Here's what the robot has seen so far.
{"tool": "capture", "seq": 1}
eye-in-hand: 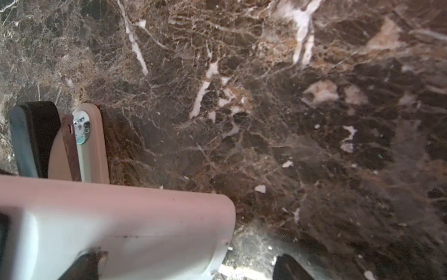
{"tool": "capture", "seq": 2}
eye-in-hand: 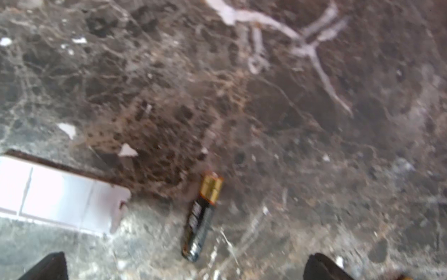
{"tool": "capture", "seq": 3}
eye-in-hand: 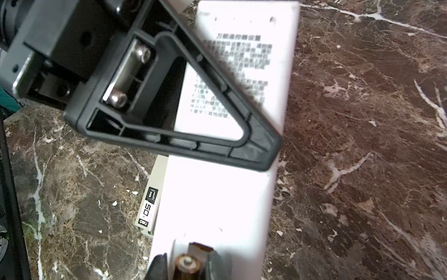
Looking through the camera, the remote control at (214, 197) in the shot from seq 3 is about 10.4 cm away.
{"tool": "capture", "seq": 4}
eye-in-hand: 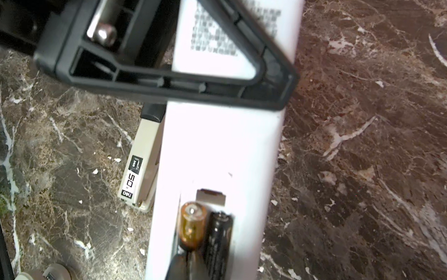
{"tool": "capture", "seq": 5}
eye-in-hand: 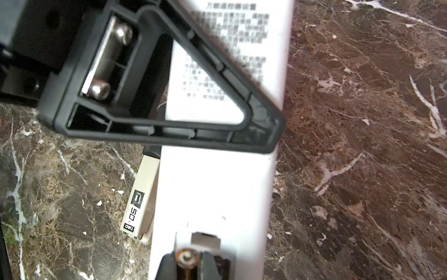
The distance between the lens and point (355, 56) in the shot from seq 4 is 31.6 cm.
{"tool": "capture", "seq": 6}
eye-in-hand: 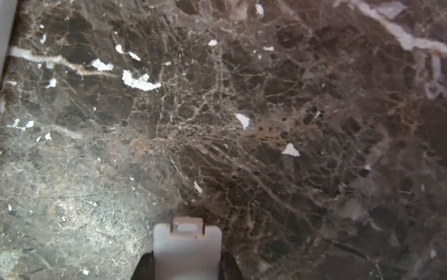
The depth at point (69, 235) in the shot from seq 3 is 29.9 cm.
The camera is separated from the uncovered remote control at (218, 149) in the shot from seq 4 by 9.6 cm.
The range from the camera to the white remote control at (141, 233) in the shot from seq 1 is 9.6 cm.
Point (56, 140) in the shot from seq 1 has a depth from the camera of 16.0 cm.
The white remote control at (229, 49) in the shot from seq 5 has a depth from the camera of 9.8 cm.
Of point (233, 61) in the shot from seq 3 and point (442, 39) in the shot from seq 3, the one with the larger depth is point (442, 39) in the shot from seq 3.
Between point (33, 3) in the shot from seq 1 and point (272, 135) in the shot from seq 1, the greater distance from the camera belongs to point (33, 3) in the shot from seq 1.
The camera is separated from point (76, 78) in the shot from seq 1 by 21.6 cm.
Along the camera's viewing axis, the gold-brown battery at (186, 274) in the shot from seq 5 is 8.1 cm out.
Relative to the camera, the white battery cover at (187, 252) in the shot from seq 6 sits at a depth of 9.0 cm.
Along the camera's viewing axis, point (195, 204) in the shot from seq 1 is 11.8 cm out.
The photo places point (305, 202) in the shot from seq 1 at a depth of 13.8 cm.
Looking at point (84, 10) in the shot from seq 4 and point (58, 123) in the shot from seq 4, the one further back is point (58, 123) in the shot from seq 4.
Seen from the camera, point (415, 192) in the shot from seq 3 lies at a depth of 28.8 cm.
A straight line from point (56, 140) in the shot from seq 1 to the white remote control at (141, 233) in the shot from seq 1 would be 11.6 cm long.
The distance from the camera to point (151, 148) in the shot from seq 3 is 9.9 cm.
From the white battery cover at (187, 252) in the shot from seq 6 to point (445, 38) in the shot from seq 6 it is 15.8 cm.
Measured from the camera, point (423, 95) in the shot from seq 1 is 12.4 cm away.
